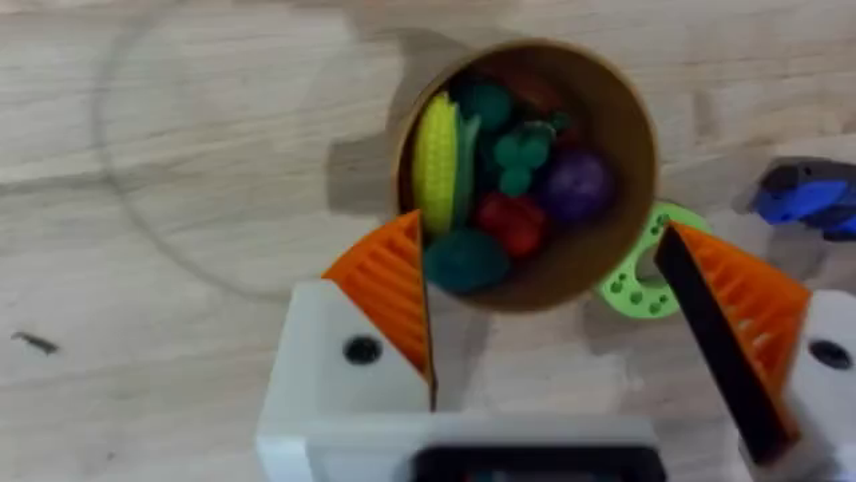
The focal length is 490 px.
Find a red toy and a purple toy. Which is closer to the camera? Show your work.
Red toy: pixel (510, 218), depth ~ 28.6 cm
Purple toy: pixel (577, 181), depth ~ 26.0 cm
Comparison: 26.0 < 28.6
Closer: purple toy
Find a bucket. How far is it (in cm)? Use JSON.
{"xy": [622, 121], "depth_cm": 26.6}
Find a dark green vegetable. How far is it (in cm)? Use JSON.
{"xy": [466, 259], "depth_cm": 27.5}
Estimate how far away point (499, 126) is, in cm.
27.1
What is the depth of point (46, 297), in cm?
32.4
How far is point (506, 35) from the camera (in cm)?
32.5
